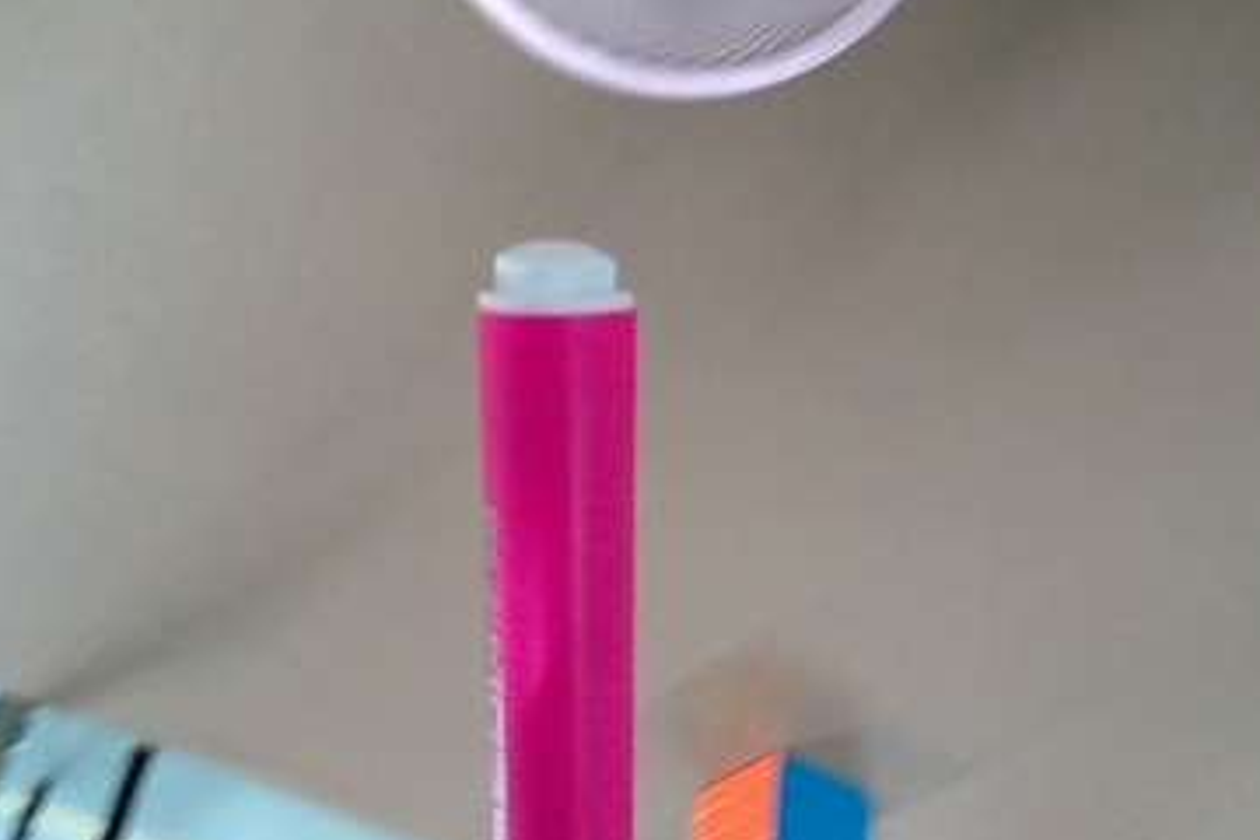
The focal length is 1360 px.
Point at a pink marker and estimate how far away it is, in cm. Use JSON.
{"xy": [554, 316], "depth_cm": 10.5}
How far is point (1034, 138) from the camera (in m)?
0.353
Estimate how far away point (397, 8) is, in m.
0.341
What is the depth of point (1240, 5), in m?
0.318
